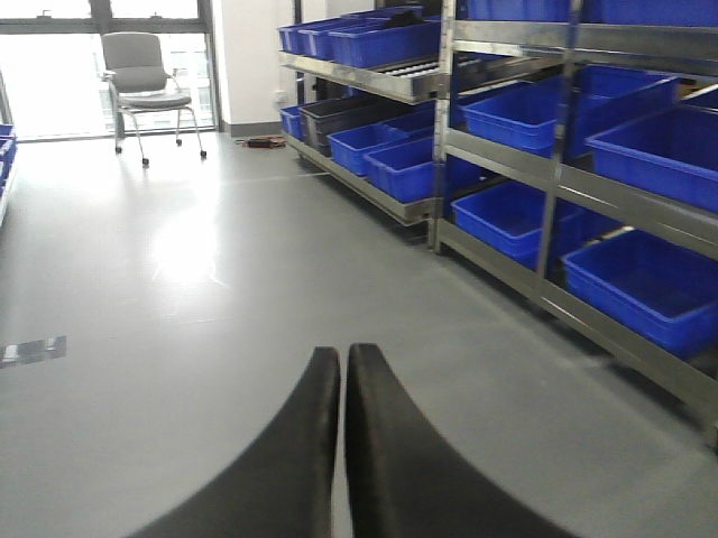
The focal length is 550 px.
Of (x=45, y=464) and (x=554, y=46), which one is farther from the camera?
(x=554, y=46)

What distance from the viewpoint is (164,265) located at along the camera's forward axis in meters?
2.419

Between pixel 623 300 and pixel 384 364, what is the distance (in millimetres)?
1674

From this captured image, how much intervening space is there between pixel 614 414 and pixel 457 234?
993 mm

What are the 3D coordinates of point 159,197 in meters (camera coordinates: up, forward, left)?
(0.275, 3.306, 1.101)

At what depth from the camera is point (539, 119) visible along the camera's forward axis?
2.165 meters

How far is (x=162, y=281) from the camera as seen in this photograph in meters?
2.278

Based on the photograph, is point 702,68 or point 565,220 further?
point 565,220

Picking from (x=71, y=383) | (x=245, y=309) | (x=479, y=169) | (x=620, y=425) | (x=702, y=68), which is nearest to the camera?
(x=702, y=68)

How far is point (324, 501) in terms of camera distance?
6.6 cm

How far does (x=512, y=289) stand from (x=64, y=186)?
9.309 ft

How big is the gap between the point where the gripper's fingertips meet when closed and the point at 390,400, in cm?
3.0

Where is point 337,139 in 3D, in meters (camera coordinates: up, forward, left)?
(0.575, 3.039, 0.044)

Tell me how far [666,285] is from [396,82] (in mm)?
1327

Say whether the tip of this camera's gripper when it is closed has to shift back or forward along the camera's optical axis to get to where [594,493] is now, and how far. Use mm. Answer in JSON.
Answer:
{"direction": "forward", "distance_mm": 1142}

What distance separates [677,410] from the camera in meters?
1.513

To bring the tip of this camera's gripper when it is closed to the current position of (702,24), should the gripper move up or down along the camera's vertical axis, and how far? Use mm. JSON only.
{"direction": "up", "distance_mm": 531}

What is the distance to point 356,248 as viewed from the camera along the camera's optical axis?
100.68 inches

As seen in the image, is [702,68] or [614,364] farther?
[614,364]

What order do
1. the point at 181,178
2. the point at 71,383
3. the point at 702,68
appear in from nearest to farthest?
the point at 702,68 < the point at 71,383 < the point at 181,178

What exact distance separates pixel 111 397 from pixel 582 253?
1488mm

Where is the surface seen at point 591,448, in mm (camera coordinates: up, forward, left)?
(-513, 1393, -616)

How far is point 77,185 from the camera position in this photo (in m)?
3.555

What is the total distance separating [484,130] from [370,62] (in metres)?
0.872

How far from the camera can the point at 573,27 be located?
5.259ft

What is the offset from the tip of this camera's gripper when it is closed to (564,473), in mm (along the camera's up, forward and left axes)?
(-514, 1198, -519)

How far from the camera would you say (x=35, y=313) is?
205.3cm
